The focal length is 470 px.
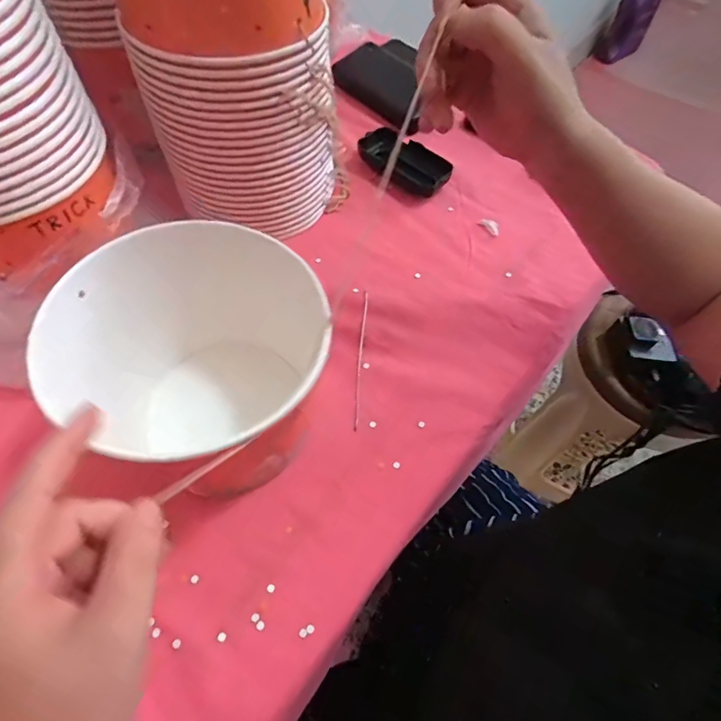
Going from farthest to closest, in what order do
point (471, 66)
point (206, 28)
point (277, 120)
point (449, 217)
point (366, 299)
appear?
point (449, 217) → point (366, 299) → point (277, 120) → point (206, 28) → point (471, 66)

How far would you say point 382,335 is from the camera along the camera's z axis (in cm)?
43.6

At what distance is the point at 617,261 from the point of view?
14.91 inches

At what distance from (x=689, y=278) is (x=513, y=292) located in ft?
0.467

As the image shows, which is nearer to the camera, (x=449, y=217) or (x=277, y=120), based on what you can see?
(x=277, y=120)

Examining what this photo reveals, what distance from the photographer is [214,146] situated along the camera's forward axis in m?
0.399

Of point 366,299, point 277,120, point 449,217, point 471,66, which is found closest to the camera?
point 471,66

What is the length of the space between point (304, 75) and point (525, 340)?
0.955ft

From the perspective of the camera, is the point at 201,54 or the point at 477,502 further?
the point at 477,502

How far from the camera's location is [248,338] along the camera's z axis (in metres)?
0.393

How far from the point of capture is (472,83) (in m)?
0.299

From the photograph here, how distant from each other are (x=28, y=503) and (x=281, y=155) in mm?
339

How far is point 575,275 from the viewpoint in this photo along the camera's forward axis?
462 millimetres

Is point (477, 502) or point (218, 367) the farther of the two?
point (477, 502)

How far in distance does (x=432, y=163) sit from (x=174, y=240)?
1.007ft

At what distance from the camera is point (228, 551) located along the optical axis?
33.8 cm

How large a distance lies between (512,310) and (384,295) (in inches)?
4.87

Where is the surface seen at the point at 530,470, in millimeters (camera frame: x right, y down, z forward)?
(342, 221, 949)

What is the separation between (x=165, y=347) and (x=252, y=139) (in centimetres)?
18.9

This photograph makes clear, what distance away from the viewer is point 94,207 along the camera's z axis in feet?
1.177

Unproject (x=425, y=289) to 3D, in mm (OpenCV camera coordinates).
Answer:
(64, -70, 463)

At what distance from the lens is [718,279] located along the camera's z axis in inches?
14.10

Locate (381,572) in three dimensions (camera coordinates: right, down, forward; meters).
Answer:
(0.016, 0.157, 0.350)
